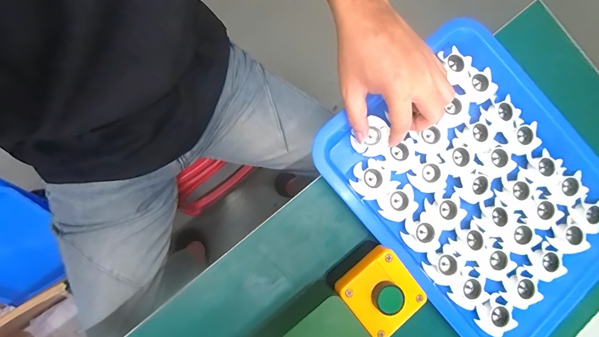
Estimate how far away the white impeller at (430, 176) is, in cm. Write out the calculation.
Opposite edges: (412, 184), (441, 160)
Physical span: about 4.5 cm
Apparent span = sqrt((441 - 412)^2 + (184 - 160)^2) = 38 px
Focal length: about 310 px
Depth = focal length * physical span / apparent span = 310 * 4.5 / 38 = 36.7 cm
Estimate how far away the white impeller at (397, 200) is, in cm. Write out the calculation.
Opposite edges: (377, 203), (417, 203)
Physical span: about 4.5 cm
Apparent span = 417 - 377 = 40 px
Depth = focal length * physical span / apparent span = 310 * 4.5 / 40 = 34.9 cm
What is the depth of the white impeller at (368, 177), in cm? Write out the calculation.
Opposite edges: (349, 179), (390, 179)
Physical span: about 4.7 cm
Apparent span = 390 - 349 = 41 px
Depth = focal length * physical span / apparent span = 310 * 4.7 / 41 = 35.5 cm
